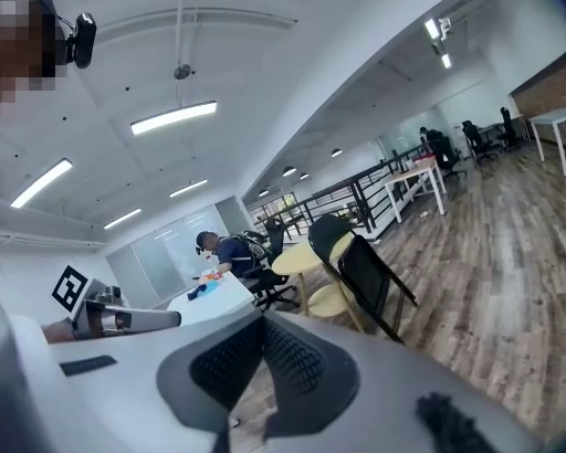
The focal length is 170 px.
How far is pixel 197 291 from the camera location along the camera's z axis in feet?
3.480

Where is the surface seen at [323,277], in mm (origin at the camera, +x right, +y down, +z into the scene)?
(542, 681, 2148)

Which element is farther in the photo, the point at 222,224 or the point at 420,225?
the point at 222,224

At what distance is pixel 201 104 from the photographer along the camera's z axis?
70.47 inches

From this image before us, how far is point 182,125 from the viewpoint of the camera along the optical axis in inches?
113.59

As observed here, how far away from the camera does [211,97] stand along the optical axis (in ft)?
8.410

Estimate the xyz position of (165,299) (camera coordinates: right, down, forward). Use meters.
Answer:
(-3.901, 2.489, 4.506)

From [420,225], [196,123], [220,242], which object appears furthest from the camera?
[196,123]

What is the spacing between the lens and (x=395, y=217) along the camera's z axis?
8.968 feet

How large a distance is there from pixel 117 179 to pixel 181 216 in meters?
2.299

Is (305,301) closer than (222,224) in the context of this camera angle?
Yes

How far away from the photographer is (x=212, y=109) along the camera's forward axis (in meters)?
1.977

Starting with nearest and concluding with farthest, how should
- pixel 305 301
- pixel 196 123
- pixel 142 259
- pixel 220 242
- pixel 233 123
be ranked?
pixel 305 301 → pixel 220 242 → pixel 196 123 → pixel 233 123 → pixel 142 259

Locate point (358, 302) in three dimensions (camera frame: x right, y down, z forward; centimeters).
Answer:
(40.1, 39.3, 79.8)

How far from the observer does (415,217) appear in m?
2.407

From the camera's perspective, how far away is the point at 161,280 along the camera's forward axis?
14.968 ft

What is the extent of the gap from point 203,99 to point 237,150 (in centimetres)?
232.6

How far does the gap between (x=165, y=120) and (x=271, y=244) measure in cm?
213.5

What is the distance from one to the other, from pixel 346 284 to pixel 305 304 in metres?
0.560

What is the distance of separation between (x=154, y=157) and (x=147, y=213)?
7.218 feet

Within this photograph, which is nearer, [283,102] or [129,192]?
[283,102]

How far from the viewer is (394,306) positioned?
44.61 inches

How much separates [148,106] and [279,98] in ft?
7.589
